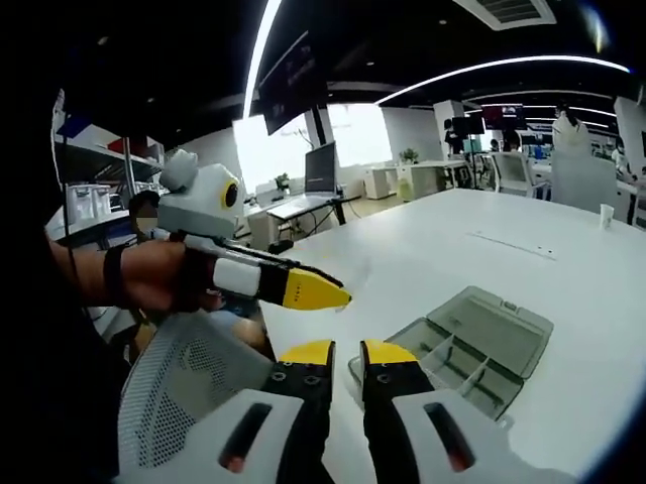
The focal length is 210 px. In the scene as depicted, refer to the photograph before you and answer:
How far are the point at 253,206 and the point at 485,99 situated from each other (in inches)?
256.71

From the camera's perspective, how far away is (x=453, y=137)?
3.531 metres

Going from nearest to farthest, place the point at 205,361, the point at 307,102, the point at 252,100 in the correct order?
the point at 205,361
the point at 307,102
the point at 252,100

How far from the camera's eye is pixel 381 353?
8.9 cm

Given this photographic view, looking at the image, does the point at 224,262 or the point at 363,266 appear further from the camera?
the point at 363,266

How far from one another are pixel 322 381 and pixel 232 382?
20.2 centimetres

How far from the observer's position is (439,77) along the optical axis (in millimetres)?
3317

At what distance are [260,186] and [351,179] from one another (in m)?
2.959

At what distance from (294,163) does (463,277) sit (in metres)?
4.736

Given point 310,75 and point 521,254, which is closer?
point 521,254

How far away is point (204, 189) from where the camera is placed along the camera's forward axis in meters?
0.143

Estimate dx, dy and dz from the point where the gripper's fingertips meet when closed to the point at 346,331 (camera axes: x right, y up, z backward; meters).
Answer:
(0.002, -0.082, -0.199)

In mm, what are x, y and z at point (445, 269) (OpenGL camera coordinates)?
(229, -50, -417)

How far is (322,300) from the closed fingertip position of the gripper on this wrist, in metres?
0.032

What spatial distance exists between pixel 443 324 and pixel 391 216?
2.180ft

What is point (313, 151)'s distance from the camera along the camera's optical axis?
3.363 ft

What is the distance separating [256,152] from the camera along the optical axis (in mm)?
4176

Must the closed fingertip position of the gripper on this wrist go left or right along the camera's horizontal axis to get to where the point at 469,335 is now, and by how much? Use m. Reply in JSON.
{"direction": "right", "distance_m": 0.158}

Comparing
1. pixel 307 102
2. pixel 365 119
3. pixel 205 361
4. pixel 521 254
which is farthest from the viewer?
pixel 365 119

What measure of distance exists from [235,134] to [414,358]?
202.07 inches

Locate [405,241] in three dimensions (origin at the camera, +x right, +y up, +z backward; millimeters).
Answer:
(194, 14, -604)

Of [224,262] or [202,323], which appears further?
[202,323]

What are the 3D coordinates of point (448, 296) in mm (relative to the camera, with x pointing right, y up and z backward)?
(195, -90, -337)

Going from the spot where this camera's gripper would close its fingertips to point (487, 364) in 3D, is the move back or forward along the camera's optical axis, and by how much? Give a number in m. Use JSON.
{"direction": "forward", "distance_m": 0.033}

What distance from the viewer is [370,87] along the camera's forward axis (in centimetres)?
403.4

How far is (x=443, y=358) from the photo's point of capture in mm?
212

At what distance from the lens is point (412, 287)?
0.392 metres
